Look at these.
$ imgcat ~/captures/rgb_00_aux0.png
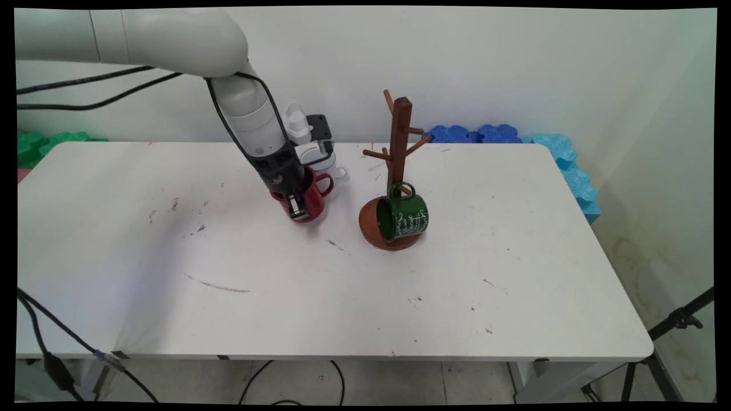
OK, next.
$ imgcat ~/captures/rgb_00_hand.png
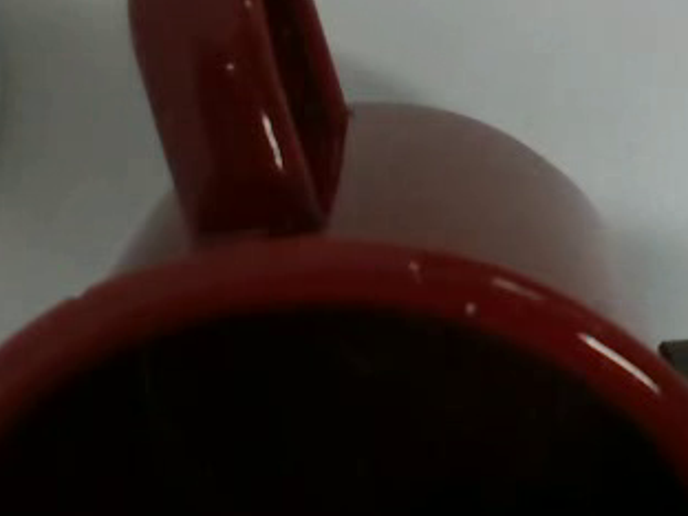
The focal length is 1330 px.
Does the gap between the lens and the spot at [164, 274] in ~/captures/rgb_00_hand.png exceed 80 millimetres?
yes
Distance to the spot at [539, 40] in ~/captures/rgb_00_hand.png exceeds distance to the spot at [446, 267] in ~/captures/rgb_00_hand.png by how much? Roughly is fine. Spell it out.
one hundred twenty-seven millimetres
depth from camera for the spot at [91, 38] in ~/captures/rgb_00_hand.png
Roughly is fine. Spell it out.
two hundred fifty-eight millimetres
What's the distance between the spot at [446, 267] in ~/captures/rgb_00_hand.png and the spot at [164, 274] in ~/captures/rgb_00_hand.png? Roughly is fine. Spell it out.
twenty-six millimetres
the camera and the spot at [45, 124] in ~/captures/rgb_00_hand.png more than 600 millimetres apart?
no
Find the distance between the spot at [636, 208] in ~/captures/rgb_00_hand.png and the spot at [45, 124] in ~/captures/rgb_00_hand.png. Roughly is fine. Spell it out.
one hundred fourteen millimetres
